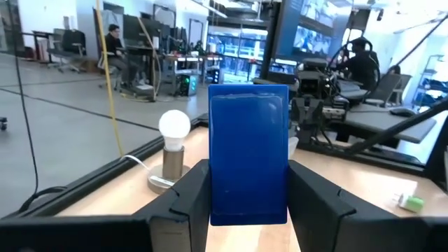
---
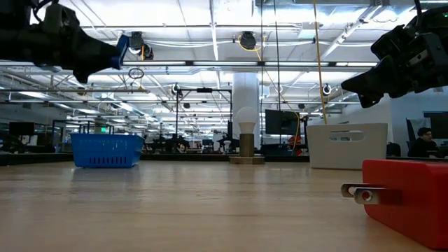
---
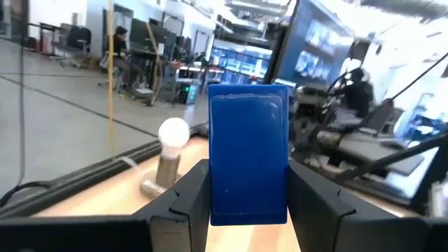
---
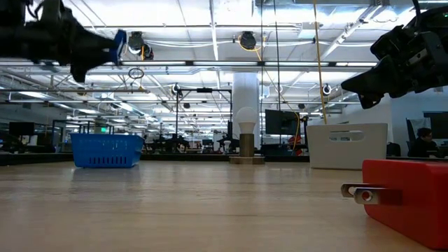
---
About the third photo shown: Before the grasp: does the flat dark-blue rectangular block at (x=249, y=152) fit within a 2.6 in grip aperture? Yes
